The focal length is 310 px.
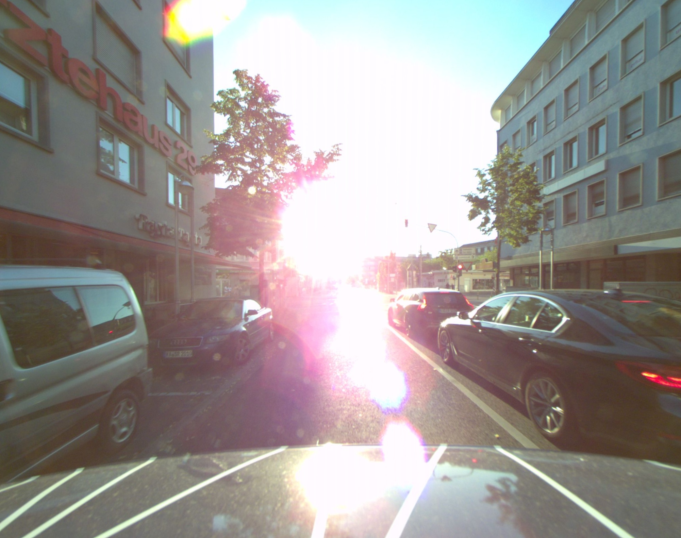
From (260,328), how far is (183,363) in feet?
7.98

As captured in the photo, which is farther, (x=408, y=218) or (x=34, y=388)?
(x=408, y=218)

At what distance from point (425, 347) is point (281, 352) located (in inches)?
150

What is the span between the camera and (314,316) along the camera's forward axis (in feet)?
56.1

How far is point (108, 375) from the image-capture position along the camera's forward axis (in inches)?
109

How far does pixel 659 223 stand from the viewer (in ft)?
42.6

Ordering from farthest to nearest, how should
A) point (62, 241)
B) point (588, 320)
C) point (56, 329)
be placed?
point (62, 241) > point (588, 320) > point (56, 329)

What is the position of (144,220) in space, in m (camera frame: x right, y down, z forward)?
(-6.51, -1.56, 10.31)

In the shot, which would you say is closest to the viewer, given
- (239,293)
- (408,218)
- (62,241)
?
(62,241)

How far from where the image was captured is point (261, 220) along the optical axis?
488 inches

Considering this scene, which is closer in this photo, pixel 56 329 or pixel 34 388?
pixel 34 388

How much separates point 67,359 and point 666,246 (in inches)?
644

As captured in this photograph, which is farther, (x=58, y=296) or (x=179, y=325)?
(x=179, y=325)

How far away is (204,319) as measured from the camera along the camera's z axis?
309 inches

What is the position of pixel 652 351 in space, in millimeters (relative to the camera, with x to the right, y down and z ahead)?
(2604, 698, 2567)

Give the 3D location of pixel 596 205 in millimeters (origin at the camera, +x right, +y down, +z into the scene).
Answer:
(13432, -3286, 16660)

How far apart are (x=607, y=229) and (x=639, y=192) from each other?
1968 millimetres

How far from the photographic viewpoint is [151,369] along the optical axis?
4.98 m

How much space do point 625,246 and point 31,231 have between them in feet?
67.9

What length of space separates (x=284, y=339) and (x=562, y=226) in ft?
59.0

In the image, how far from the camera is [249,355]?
6263mm

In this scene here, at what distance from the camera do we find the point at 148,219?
425 inches

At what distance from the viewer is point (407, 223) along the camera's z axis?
22.1m
